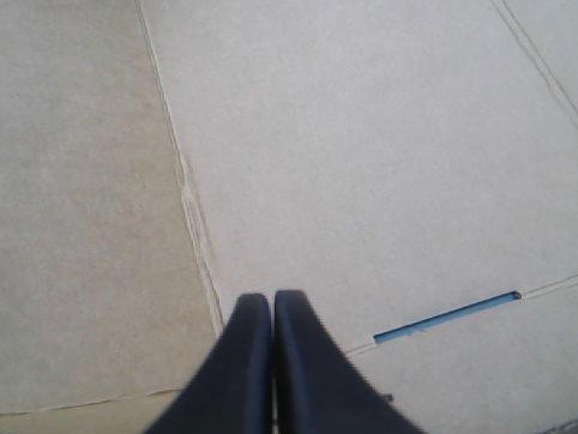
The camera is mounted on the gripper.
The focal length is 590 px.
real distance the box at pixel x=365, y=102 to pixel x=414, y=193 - 5.3 centimetres
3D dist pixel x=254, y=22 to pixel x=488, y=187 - 14.9 centimetres
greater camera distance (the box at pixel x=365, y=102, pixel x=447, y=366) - The box at pixel x=365, y=102
